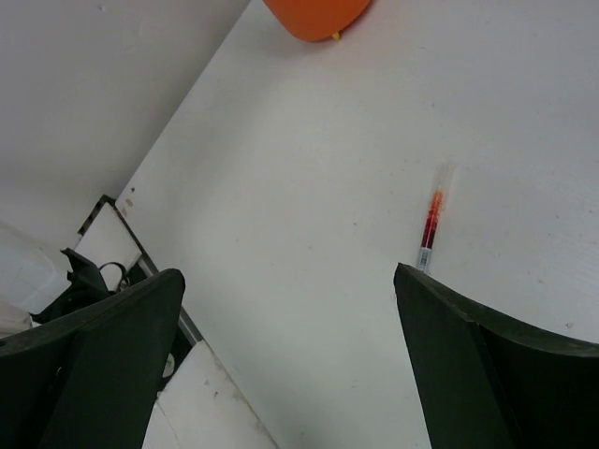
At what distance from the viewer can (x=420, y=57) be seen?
0.409 meters

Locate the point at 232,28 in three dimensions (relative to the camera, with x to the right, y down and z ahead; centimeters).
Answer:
(-12.4, -36.0, 66.5)

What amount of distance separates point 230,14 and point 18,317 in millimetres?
703

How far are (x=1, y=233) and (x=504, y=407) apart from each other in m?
0.418

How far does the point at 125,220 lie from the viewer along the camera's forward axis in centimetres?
63.9

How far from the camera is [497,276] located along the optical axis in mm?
293

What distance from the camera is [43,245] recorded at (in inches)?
15.01

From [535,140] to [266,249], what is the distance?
0.289 m

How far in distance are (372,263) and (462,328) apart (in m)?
0.271

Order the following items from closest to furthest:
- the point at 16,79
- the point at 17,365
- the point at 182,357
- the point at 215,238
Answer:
the point at 17,365
the point at 182,357
the point at 215,238
the point at 16,79

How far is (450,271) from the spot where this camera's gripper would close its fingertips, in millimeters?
212

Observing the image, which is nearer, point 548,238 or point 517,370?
point 517,370

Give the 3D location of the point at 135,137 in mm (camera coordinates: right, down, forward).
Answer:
(-311, -169, 689)

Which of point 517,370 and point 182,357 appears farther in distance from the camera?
point 182,357

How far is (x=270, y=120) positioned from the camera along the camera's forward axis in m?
0.515

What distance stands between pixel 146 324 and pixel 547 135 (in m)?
0.339

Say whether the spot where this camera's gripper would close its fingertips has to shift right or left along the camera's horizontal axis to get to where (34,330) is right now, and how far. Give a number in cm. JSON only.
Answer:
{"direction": "left", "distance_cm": 5.8}

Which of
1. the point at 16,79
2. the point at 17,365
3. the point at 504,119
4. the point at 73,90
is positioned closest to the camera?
the point at 17,365

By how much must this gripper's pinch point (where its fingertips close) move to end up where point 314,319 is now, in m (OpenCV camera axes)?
(0.018, 0.073, 0.222)

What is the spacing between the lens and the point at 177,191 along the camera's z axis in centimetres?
58.1

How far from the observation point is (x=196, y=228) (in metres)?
0.524

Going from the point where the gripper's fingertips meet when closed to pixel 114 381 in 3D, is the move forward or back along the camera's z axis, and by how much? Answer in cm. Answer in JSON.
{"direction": "back", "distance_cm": 5.4}

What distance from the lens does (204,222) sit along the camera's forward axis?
51.8 centimetres

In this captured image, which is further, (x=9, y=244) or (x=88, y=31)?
(x=88, y=31)

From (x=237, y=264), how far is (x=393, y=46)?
32.2 cm

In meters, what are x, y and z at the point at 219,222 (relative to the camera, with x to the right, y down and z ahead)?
(-0.110, -0.007, 0.500)

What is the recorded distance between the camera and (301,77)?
0.510m
